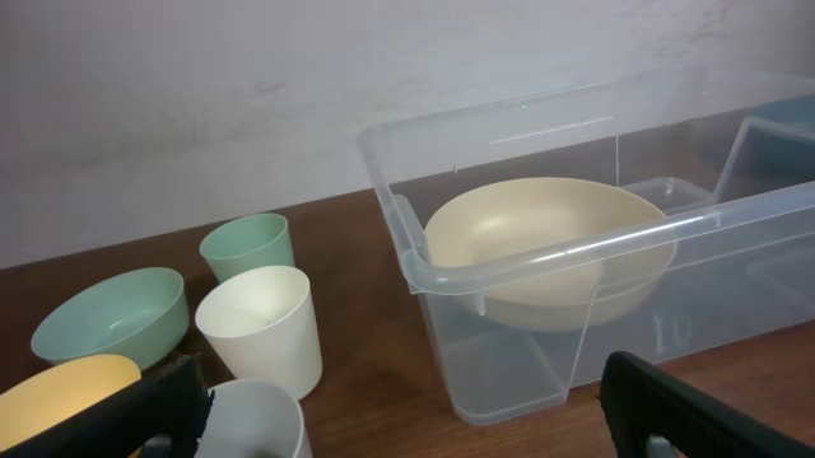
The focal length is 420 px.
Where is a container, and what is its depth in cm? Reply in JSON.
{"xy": [671, 134], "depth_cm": 48.1}
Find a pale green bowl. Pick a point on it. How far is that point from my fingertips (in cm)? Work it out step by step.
Where the fingertips would meet: at (404, 376), depth ≈ 9.5 cm
Pale green bowl: at (125, 318), depth ≈ 41.5 cm
Ahead = object depth − fingertip depth = 41.5 − 9.5 = 32.0 cm
Right of the fingertips ≈ -28.6 cm
Down from the fingertips ≈ 5.6 cm
Straight-line distance = √(ahead² + right² + down²) = √(32.0² + (-28.6)² + 5.6²) = 43.3 cm
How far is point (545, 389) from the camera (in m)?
0.266
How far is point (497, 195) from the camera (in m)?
0.428
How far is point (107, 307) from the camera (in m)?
0.408
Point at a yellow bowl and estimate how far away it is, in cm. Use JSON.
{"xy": [66, 388], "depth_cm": 30.2}
